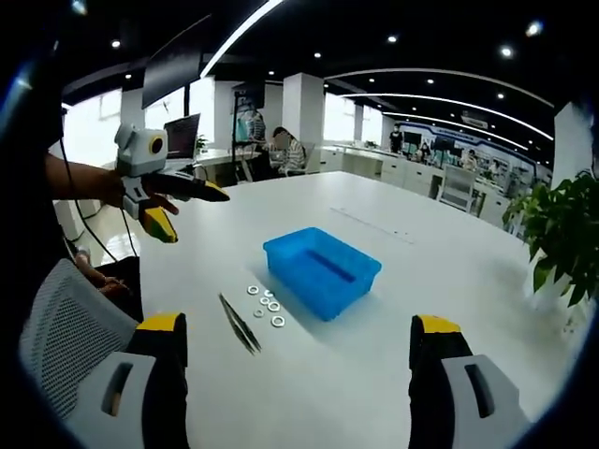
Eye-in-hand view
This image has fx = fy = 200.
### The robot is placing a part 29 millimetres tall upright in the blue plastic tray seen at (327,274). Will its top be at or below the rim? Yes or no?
yes

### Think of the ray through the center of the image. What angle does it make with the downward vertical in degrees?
64

